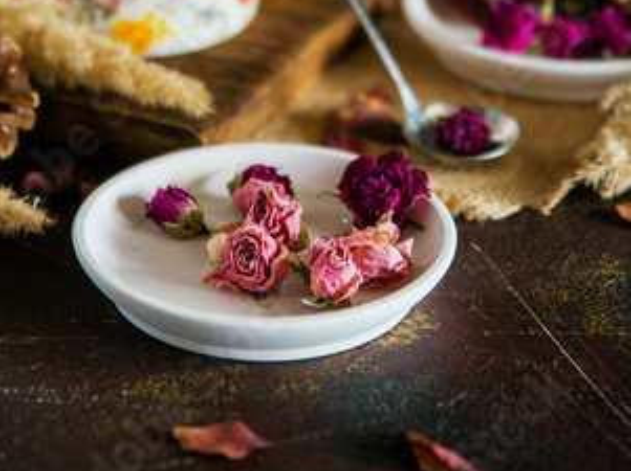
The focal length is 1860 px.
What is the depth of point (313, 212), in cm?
49.1
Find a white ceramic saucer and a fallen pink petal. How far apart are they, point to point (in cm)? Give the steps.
White ceramic saucer: at (185, 264), depth ≈ 47.1 cm
Fallen pink petal: at (219, 438), depth ≈ 42.4 cm
Difference across the image ≈ 3.4 cm
Depth difference = 47.1 - 42.4 = 4.7 cm
Straight-line distance = sqrt(difference across the image^2 + depth difference^2) = sqrt(3.4^2 + 4.7^2) = 5.8 cm
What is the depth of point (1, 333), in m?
0.456
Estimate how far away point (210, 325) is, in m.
0.438
